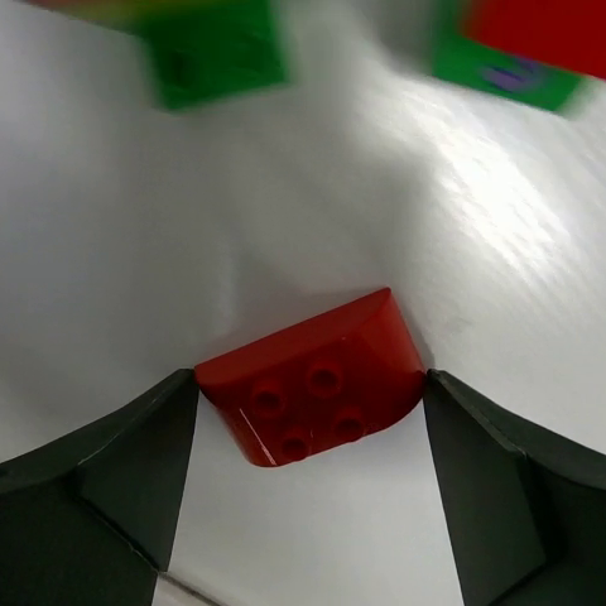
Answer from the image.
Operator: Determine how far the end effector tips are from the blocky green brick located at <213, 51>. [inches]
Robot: 3.6 in away.
